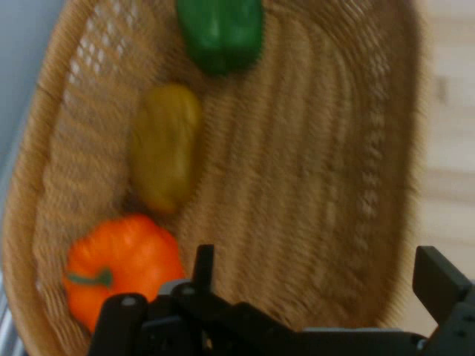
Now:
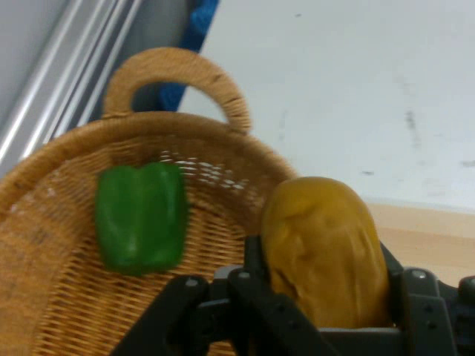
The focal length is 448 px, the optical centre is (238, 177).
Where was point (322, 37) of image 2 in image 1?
out of view
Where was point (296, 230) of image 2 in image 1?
out of view
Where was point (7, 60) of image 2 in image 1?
out of view
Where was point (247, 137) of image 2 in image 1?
out of view
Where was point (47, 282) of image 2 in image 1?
[137, 92]
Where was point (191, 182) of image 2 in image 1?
out of view
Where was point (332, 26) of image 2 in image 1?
out of view
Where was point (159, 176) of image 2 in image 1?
out of view
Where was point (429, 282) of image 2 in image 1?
on the gripper
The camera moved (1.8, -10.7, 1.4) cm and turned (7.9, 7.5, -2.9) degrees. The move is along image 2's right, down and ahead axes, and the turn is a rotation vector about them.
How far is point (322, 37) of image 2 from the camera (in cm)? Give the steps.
Same point in image 1: out of view, so can't triangulate
Depth ≈ 44.2 cm
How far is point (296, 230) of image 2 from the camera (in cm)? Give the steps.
Same point in image 1: out of view, so can't triangulate
Depth ≈ 14.8 cm
